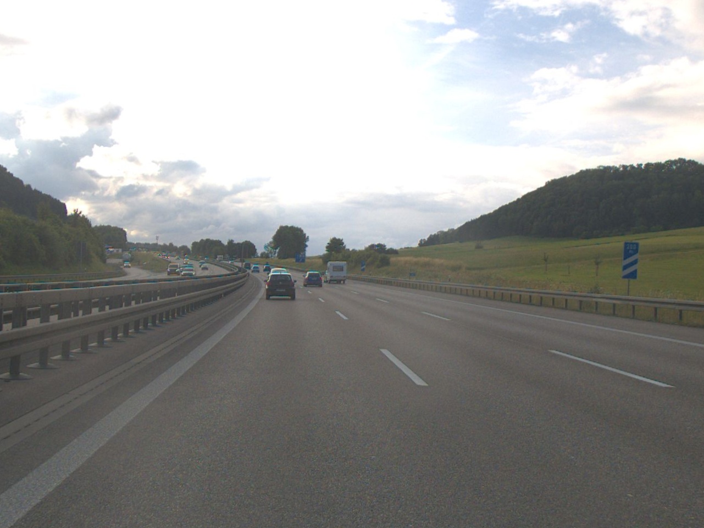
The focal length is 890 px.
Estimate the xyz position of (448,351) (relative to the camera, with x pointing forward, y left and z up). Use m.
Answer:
(18.83, -2.03, -1.77)

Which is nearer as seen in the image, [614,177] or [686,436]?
[686,436]

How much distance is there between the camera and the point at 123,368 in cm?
1455

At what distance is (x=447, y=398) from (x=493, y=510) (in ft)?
18.6

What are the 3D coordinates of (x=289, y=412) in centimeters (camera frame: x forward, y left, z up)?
(1022, 72, -164)

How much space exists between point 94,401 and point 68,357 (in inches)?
163

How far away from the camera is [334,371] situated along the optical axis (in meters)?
14.7

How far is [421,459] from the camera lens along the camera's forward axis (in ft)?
25.3

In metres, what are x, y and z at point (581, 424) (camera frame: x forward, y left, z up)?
(9.63, -2.47, -1.65)

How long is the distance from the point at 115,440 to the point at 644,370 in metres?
10.2

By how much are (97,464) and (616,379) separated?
912cm

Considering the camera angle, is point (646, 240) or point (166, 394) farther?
point (646, 240)

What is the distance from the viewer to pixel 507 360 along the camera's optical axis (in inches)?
675

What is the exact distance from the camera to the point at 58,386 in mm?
11951

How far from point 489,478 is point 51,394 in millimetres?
6407

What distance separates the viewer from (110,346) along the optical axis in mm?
17987

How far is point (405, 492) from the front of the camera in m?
6.50

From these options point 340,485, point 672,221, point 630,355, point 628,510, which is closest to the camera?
point 628,510

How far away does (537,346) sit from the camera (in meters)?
20.2

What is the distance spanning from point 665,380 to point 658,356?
4567 millimetres

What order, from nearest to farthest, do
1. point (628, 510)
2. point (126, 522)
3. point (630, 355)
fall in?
1. point (126, 522)
2. point (628, 510)
3. point (630, 355)

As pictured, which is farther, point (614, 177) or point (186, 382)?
point (614, 177)

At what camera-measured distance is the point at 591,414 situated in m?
10.4
